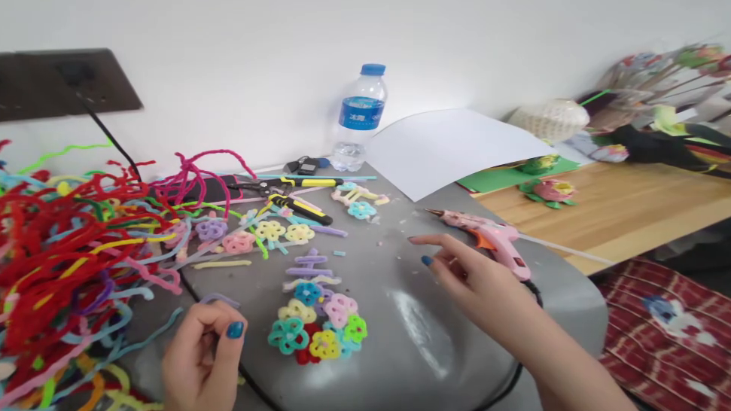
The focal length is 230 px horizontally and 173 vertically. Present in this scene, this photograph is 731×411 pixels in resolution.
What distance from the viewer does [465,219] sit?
15.85 inches

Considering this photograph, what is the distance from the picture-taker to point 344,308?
26.9 centimetres

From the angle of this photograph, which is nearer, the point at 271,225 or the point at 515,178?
the point at 271,225

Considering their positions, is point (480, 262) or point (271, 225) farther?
point (271, 225)

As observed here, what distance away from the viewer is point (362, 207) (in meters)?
0.374

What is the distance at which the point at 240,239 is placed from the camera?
0.922 feet

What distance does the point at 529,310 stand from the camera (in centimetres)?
24.4

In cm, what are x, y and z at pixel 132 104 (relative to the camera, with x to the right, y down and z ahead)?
(-27.9, -16.5, 20.5)

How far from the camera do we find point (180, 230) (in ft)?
0.879

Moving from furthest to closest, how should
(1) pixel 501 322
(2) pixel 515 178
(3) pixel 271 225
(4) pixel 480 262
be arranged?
(2) pixel 515 178 → (3) pixel 271 225 → (4) pixel 480 262 → (1) pixel 501 322

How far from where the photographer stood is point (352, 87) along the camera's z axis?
1.129ft

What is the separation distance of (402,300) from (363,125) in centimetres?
31.6

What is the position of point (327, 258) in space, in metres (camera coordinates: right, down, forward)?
(-0.050, 0.091, 0.317)

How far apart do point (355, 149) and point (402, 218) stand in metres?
0.198

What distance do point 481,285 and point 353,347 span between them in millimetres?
144

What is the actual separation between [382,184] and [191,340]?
1.240 feet

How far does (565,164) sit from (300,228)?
0.585 metres

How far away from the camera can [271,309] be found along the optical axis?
26.3 cm

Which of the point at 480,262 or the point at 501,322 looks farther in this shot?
the point at 480,262

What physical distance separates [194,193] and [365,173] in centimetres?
38.4

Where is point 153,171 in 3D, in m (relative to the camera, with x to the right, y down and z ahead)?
(-0.355, -0.074, 0.312)

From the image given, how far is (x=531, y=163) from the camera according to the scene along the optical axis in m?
0.556

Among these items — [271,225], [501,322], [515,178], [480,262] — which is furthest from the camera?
[515,178]
